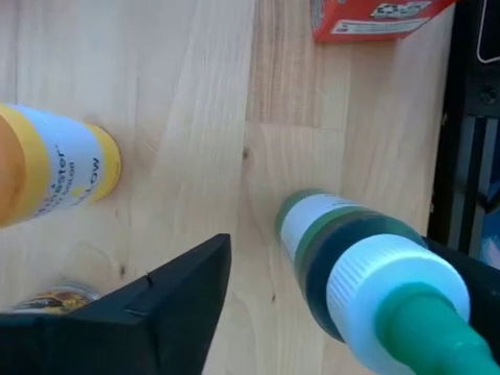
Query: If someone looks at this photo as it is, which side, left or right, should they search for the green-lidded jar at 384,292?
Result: right
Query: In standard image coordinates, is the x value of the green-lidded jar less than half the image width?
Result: no
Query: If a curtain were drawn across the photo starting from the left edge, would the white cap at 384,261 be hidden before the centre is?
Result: no
